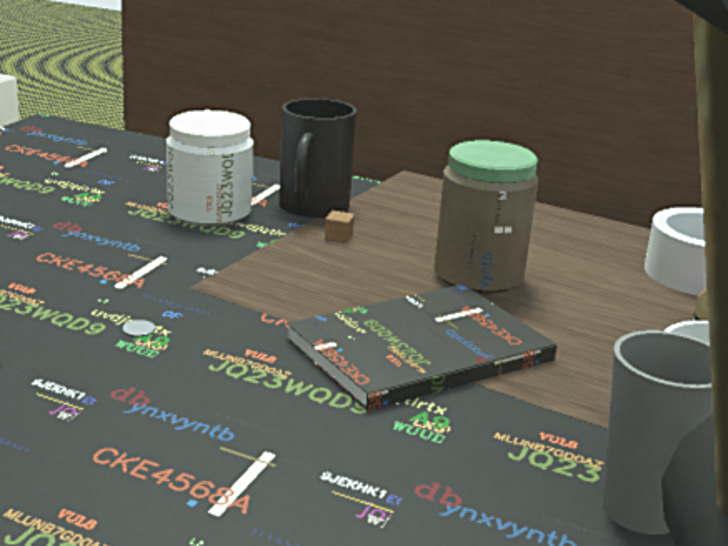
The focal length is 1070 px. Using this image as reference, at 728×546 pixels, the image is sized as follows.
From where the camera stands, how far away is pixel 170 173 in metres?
1.047

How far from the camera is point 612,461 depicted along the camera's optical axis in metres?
0.659

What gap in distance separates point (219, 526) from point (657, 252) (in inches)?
21.22

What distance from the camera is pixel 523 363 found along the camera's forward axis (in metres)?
0.835

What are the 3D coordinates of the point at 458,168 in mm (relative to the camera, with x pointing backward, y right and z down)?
(-924, 80, -89)

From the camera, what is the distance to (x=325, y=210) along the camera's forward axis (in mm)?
1095

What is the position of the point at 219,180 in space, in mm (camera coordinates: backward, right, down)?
(-1033, -141, -90)

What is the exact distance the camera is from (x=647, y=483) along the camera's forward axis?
25.37 inches

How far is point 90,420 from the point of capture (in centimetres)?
72.6

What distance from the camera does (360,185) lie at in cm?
119.5

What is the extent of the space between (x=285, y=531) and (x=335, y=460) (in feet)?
0.271

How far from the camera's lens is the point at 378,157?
1434mm

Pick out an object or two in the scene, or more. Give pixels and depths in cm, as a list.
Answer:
- jar [209, 168]: 102.6 cm
- cup [652, 420]: 62.4 cm
- mug [317, 157]: 106.9 cm
